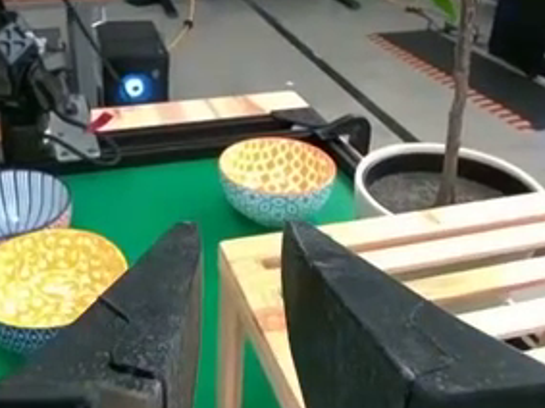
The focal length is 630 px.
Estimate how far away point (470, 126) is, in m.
2.92
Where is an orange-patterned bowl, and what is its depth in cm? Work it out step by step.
Pixel: (278, 172)
Edges: (222, 181), (334, 181)
Apparent span = 334 - 222 = 112 px
Actual span ~ 11.6 cm
Distance = focal length * actual span / apparent span = 630 * 11.6 / 112 = 65.2 cm
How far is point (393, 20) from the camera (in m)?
4.61
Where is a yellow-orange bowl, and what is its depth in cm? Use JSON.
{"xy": [47, 274], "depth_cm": 53.4}
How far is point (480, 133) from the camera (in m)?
2.85
